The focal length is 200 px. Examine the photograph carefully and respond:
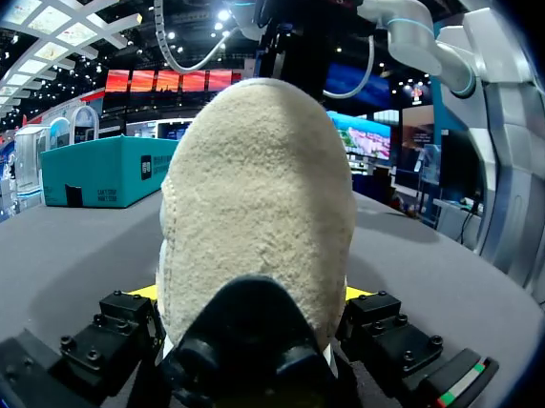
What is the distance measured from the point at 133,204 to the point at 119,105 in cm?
587.0

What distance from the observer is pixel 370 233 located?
11.19 inches

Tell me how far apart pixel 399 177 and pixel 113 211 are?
4686 mm

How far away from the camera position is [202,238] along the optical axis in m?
0.052

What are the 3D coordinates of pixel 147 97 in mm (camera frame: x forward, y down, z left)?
(4077, -2899, 3257)

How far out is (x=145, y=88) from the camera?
396.6 cm

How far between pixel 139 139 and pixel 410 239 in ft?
1.781

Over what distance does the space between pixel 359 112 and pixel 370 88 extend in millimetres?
477

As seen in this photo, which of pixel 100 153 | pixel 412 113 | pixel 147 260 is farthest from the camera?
pixel 412 113

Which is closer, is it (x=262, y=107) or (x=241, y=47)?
(x=262, y=107)

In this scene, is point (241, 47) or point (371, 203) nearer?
point (371, 203)

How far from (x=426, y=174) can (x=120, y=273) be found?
2872 mm

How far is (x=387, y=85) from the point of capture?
2.404 metres

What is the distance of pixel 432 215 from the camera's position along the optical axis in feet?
5.869

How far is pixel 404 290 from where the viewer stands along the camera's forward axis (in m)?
0.145

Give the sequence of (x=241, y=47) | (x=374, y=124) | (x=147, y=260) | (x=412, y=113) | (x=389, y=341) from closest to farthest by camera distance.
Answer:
(x=389, y=341) < (x=147, y=260) < (x=374, y=124) < (x=412, y=113) < (x=241, y=47)

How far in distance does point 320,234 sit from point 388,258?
0.660 ft

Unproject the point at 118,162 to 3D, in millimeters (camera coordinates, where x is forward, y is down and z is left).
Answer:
(289, -81, 281)

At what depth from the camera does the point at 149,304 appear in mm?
64

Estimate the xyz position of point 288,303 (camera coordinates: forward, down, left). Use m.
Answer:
(0.050, 0.027, -0.005)

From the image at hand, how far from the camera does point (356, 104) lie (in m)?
2.483

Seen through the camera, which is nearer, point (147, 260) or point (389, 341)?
point (389, 341)

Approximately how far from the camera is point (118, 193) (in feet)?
0.989
